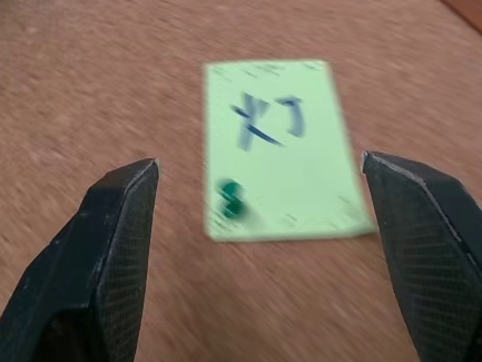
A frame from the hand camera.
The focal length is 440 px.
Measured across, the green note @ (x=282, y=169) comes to 50 millimetres.
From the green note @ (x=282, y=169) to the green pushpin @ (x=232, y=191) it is 22 millimetres.
